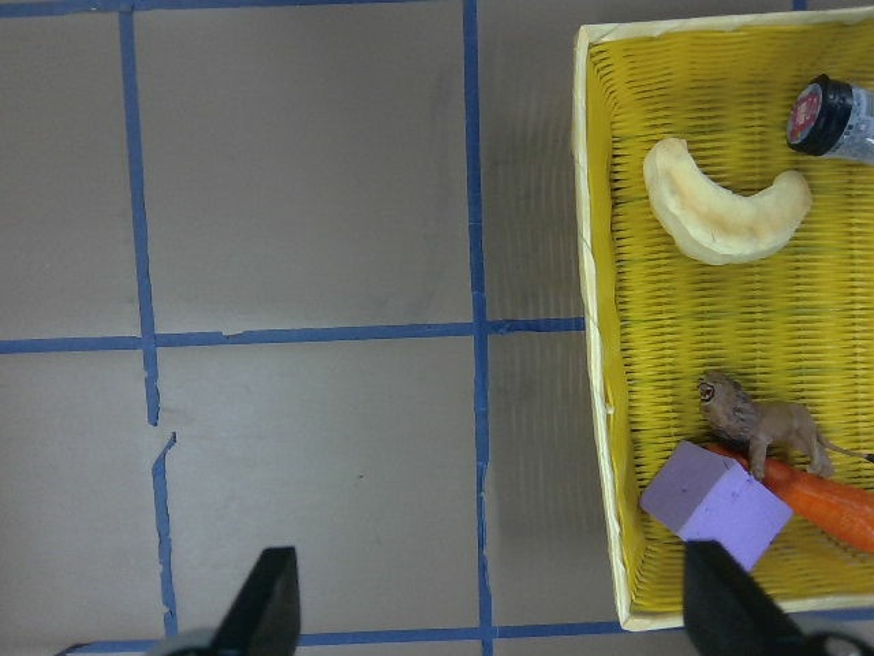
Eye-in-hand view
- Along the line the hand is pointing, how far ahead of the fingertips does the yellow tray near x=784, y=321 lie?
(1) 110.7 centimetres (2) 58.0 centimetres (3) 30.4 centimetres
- 3
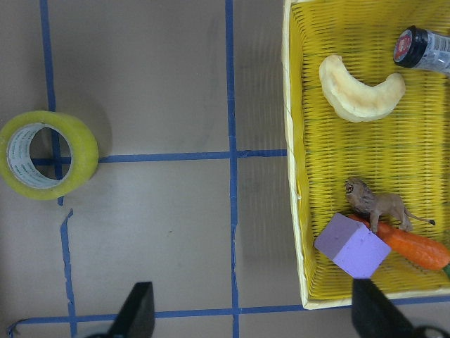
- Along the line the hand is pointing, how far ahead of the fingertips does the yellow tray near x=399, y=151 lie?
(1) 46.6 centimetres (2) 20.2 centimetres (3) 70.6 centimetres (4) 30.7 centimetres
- 4
